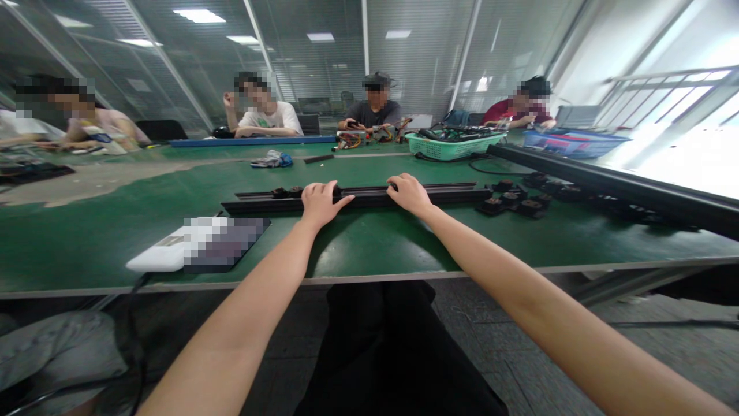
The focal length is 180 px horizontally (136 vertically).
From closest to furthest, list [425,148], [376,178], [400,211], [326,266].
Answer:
[326,266]
[400,211]
[376,178]
[425,148]

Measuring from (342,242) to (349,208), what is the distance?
12.2 centimetres

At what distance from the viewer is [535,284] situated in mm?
201

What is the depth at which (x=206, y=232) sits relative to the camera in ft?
1.113

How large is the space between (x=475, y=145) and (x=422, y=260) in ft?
2.785

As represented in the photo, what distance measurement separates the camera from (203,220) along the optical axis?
1.445ft

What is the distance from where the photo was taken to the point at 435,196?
0.436 m

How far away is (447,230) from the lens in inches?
11.36

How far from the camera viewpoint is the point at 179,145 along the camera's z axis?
1208 millimetres

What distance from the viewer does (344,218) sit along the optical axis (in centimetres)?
39.7

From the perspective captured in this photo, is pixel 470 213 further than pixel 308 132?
No

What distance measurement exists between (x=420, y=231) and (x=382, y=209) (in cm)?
11.3

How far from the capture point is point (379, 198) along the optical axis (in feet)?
1.428

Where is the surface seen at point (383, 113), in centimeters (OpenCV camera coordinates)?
(10.1, -119.8, 161.3)

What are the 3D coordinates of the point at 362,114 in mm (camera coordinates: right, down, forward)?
(-91, -1220, 1655)

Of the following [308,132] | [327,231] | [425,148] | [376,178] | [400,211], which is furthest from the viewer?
[308,132]

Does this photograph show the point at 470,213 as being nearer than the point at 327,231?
No

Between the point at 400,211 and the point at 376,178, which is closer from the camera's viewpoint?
the point at 400,211

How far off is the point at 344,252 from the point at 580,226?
18.36 inches

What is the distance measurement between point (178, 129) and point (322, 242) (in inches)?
97.79

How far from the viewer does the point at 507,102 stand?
153.7 cm

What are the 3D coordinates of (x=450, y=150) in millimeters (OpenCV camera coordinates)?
(309, -335, 716)

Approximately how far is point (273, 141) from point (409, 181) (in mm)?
1247
